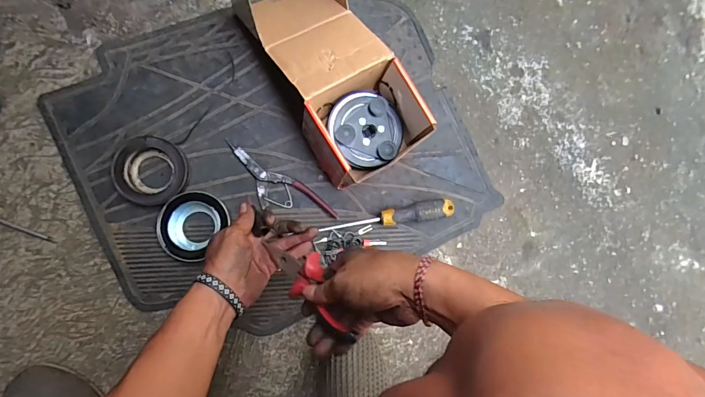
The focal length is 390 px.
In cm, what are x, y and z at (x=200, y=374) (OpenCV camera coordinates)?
(-13.7, 15.9, 35.3)

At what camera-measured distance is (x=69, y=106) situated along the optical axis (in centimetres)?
54.6

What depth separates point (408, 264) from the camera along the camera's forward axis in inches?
12.75

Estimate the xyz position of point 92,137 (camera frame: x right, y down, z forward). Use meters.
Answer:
(-0.368, -0.086, 0.551)

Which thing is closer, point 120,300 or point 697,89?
point 120,300

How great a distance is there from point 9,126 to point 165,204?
24.3cm

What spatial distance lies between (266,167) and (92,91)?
10.42 inches

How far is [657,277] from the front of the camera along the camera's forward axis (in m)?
0.680

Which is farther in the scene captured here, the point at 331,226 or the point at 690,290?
the point at 690,290

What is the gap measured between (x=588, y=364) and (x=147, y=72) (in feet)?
2.035

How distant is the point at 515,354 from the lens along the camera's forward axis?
14.6 centimetres

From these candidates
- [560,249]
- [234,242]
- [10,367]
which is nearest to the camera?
[234,242]

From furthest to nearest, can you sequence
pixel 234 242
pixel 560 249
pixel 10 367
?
1. pixel 560 249
2. pixel 10 367
3. pixel 234 242

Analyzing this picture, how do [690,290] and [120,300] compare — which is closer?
[120,300]

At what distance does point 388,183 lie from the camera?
0.607m

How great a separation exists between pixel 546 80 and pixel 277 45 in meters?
0.460

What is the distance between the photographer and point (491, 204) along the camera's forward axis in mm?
632

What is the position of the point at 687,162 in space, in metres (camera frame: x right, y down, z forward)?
(0.607, -0.065, 0.704)

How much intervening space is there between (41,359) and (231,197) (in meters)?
0.326

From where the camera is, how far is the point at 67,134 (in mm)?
544

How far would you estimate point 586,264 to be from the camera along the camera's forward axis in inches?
26.02

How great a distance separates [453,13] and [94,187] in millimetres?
611

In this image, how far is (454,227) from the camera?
618 mm
